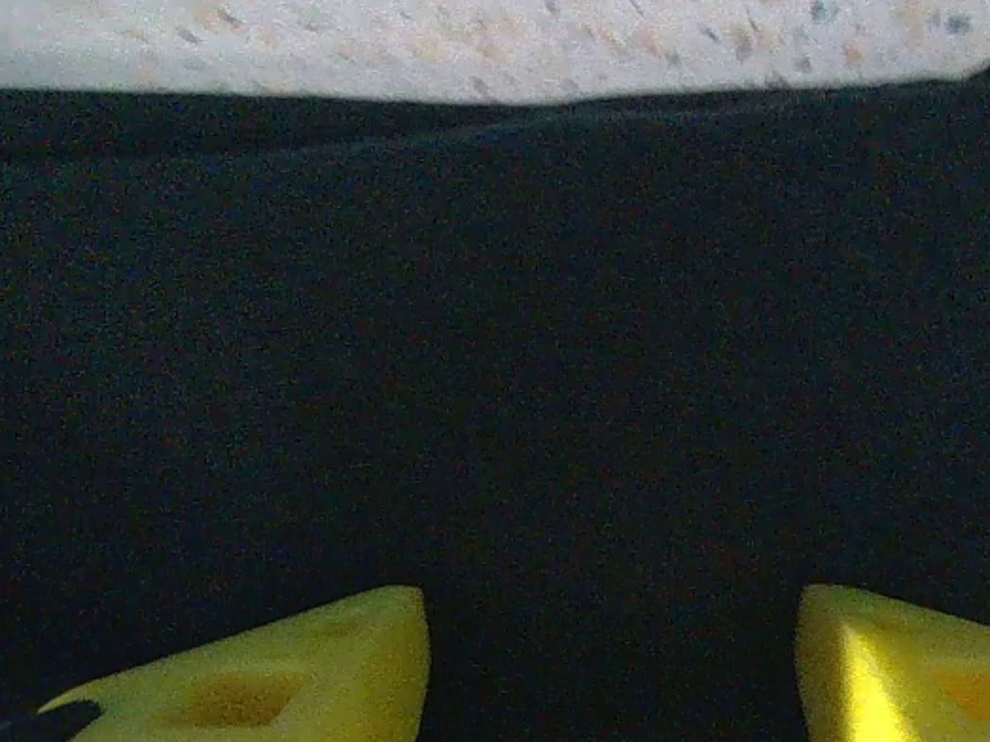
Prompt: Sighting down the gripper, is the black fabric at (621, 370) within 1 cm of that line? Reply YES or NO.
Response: NO

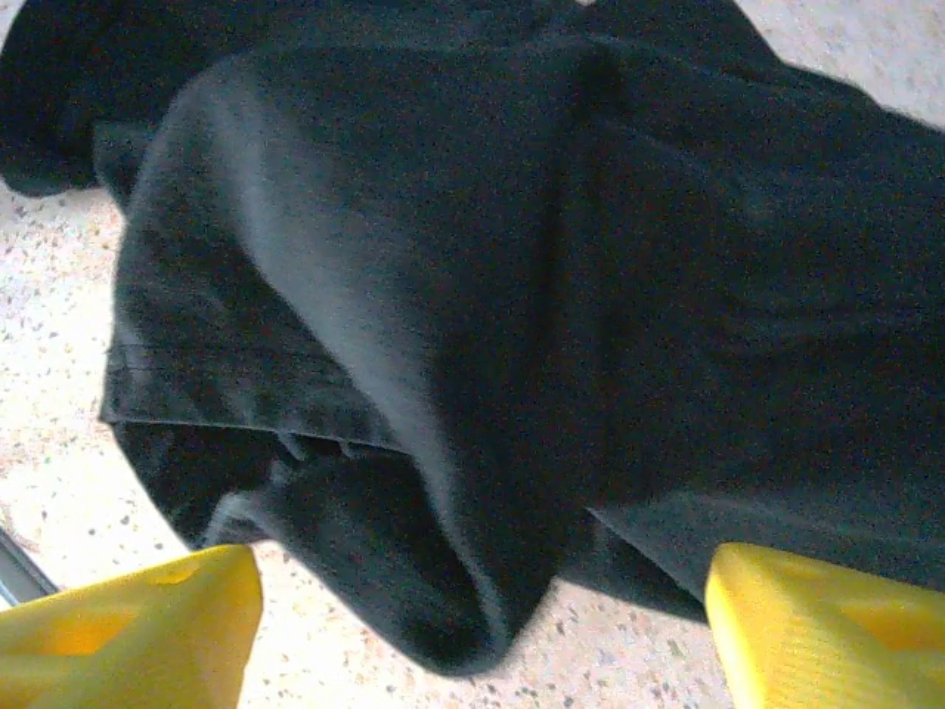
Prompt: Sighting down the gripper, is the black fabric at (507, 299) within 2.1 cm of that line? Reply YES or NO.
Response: NO

